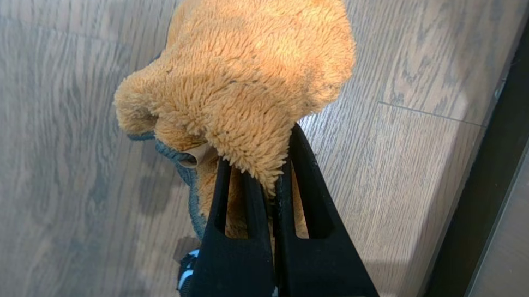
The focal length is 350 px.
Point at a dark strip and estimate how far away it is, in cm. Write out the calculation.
Location: (505, 150)
Opposite edges: (486, 130), (526, 145)
Size in the image = sqrt((526 - 486)^2 + (145 - 130)^2) = 43 px
Actual size: about 4.4 cm
Depth = focal length * actual size / size in the image = 350 * 4.4 / 43 = 35.8 cm
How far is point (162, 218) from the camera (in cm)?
36.6
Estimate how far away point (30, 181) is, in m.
0.350
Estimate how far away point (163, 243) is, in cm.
37.2
